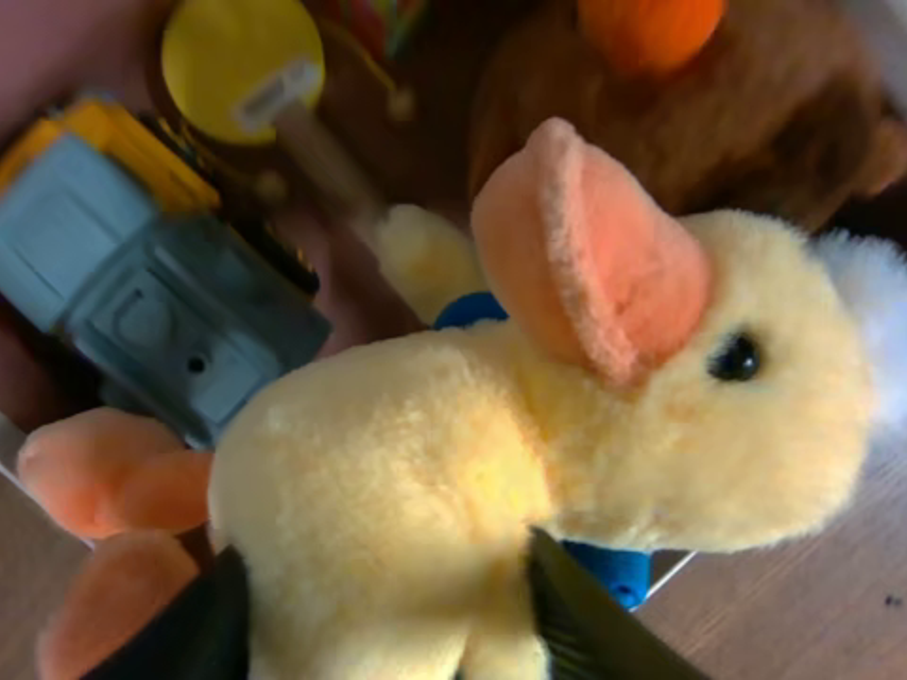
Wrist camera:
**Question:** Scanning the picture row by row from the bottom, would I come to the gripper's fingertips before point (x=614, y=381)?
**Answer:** yes

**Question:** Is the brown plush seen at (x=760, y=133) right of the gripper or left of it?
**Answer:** right

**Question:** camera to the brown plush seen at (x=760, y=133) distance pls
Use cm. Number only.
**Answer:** 10.4

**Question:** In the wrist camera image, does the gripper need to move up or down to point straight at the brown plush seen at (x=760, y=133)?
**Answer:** up

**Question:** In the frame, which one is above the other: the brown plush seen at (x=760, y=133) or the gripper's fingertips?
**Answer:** the brown plush seen at (x=760, y=133)

